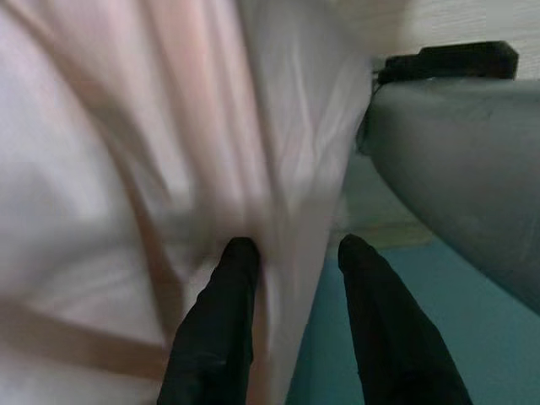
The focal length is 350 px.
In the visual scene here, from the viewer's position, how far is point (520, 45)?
0.481m

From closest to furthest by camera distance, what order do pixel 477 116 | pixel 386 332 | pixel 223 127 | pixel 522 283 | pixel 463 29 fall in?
pixel 386 332
pixel 223 127
pixel 522 283
pixel 477 116
pixel 463 29

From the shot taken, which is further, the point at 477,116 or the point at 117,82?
the point at 477,116

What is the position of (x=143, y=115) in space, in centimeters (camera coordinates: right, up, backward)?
(-3.0, 2.0, -8.0)

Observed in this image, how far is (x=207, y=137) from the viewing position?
0.088 meters

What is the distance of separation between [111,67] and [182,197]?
0.111 ft

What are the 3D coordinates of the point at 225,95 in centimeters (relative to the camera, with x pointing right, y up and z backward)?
(-1.2, 2.7, -8.6)

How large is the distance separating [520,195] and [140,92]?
12.1 cm

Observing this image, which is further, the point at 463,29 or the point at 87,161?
the point at 463,29

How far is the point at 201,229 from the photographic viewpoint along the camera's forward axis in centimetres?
9.4

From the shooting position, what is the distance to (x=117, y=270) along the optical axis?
0.271 feet

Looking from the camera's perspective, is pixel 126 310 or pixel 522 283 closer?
pixel 126 310

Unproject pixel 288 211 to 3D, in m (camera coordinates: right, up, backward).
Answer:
(0.005, -0.003, -0.107)

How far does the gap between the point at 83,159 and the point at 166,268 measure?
0.034 meters

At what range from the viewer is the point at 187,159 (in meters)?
0.087

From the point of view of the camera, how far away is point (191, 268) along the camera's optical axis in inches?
3.73

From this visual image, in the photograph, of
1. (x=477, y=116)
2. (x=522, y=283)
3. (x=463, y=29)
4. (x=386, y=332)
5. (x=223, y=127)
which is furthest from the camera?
(x=463, y=29)

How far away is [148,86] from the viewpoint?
79 millimetres

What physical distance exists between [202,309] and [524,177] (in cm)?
11.3

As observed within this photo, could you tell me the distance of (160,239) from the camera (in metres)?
0.088

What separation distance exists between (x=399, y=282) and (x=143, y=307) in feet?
0.212

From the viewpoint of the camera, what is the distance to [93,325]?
81 mm

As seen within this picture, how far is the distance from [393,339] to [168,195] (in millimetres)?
60
